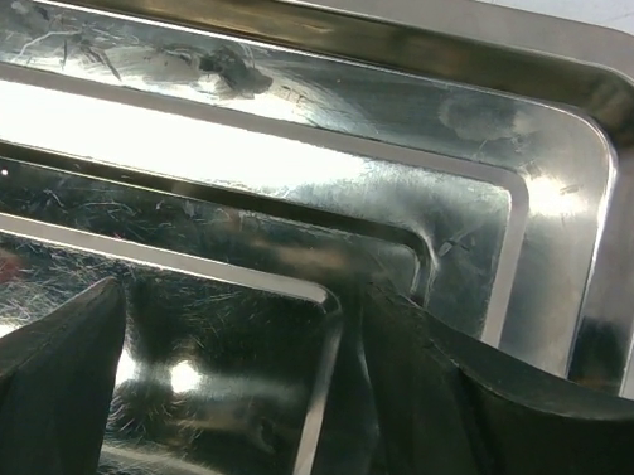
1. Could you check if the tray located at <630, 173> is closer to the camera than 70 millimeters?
no
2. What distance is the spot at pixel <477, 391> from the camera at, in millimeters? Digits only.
80
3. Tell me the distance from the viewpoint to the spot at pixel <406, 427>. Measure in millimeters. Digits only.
109
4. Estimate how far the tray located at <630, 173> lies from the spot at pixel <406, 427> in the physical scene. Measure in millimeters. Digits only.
101
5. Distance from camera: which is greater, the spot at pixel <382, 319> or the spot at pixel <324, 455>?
spot at pixel <324, 455>
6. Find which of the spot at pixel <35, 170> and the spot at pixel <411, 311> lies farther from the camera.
spot at pixel <35, 170>
